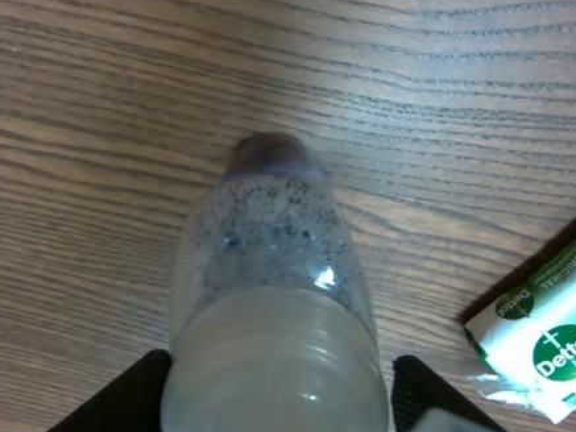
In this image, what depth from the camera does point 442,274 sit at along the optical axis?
196 mm

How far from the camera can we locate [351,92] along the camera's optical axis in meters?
0.175

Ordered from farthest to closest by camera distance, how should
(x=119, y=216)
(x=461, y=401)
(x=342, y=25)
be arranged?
1. (x=119, y=216)
2. (x=342, y=25)
3. (x=461, y=401)

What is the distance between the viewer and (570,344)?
17.3 cm

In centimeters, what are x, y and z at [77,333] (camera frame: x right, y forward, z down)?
(-10.3, 20.8, 5.8)

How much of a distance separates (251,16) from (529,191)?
0.138 metres

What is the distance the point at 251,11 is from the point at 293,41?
0.020 meters

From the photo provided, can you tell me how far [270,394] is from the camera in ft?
0.238

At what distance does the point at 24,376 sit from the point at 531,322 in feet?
0.792

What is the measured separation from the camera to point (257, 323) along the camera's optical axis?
7.9 cm

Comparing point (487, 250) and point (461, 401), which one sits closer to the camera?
point (461, 401)

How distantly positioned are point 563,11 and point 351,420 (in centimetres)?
17.6

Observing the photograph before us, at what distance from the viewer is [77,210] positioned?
191 mm

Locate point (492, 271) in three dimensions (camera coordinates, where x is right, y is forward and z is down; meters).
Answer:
(0.093, 0.195, 0.026)

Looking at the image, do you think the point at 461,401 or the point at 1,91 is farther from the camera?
the point at 1,91

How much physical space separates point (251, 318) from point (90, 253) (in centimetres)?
14.4

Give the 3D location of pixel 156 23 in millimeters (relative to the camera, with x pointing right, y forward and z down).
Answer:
(-52, 170, -77)

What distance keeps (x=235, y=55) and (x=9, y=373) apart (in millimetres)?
193

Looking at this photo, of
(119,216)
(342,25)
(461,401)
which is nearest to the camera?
(461,401)

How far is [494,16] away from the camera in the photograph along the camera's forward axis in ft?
0.547

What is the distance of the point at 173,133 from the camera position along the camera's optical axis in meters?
0.181

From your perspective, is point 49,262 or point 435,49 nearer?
point 435,49

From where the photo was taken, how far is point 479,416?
0.213ft
